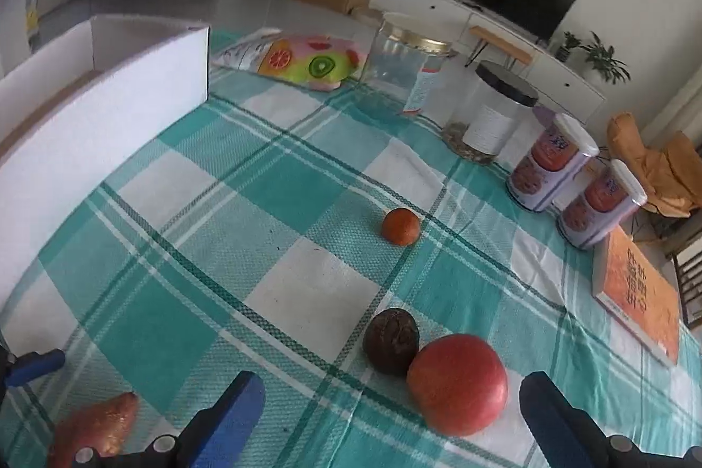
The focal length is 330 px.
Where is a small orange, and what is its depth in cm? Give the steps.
Location: (401, 228)
Edges: (383, 220), (419, 232)
Apparent size = √((419 - 383)² + (232 - 220)²) = 38 px
Physical size ≈ 3.2 cm
Distance = focal length · physical size / apparent size = 330 · 3.2 / 38 = 27.8 cm
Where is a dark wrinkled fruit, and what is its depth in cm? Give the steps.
Location: (390, 345)
Edges: (377, 369), (406, 311)
Apparent size = √((406 - 377)² + (369 - 311)²) = 65 px
Physical size ≈ 4.5 cm
Distance = focal length · physical size / apparent size = 330 · 4.5 / 65 = 22.8 cm
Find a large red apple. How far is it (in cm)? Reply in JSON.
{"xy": [458, 376], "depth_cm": 18.1}
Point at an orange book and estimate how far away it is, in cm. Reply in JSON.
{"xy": [628, 285], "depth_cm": 35.2}
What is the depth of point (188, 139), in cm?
27.0
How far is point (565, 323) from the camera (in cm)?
31.2
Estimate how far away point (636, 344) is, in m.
0.34
